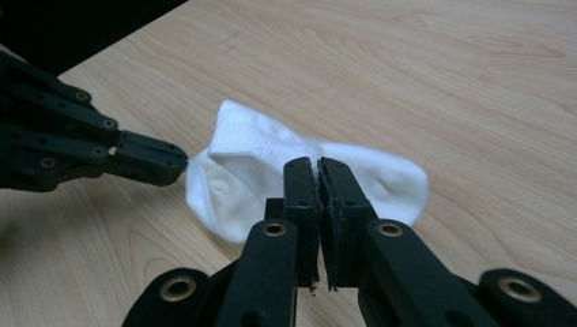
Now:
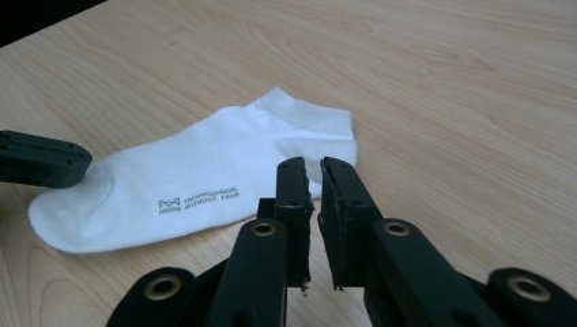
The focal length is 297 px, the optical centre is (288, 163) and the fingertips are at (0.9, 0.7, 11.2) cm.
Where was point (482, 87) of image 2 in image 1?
[551, 75]
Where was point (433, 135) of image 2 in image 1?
[499, 126]
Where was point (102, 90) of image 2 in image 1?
[173, 94]
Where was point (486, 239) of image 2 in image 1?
[564, 227]
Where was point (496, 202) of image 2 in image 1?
[573, 191]
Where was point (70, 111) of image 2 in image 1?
[147, 113]
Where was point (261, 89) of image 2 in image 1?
[320, 87]
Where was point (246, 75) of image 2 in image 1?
[304, 74]
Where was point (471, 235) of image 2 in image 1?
[547, 223]
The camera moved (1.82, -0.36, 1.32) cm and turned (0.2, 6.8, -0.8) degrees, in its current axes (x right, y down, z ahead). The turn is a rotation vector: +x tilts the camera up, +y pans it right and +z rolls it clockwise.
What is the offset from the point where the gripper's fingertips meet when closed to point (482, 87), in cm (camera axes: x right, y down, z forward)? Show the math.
Match in image 1: (551, 75)
Lens distortion: small
With the camera's turn undone = (551, 75) rotated by (-0.2, -6.8, 0.8) degrees = (495, 87)
Parallax in x = 495 - 482 = 13 px
Pixels from centre = 495 - 288 = 207 px
Depth = (focal length * move right - pixels from centre * move ahead) / parallax = (297 * 1.82 - 207 * 1.32) / 13 = (540.54 - 273.24) / 13 = 267.3 / 13 = 20.6 cm
Right of the camera = (x - centre x) * depth / focal length = (482 - 288) * 20.6 / 297 = 13.5 cm
Down from the camera = (y - centre y) * depth / focal length = (87 - 163) * 20.6 / 297 = -5.3 cm
Offset = (right, down, depth) - fingertips = (13.5, -5.3, 20.6) - (0.9, 0.7, 11.2) = (12.6, -6.0, 9.4) cm
Between the fingers? no
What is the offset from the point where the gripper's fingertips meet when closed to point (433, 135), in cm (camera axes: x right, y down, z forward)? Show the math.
Match in image 1: (499, 126)
Lens distortion: small, but the parallax is too slight for a reliable depth
Depth: about 17.8 cm
Right of the camera = (x - centre x) * depth / focal length = (433 - 288) * 17.8 / 297 = 8.7 cm
Down from the camera = (y - centre y) * depth / focal length = (135 - 163) * 17.8 / 297 = -1.7 cm
Offset = (right, down, depth) - fingertips = (8.7, -1.7, 17.8) - (0.9, 0.7, 11.2) = (7.8, -2.4, 6.6) cm
Between the fingers? no
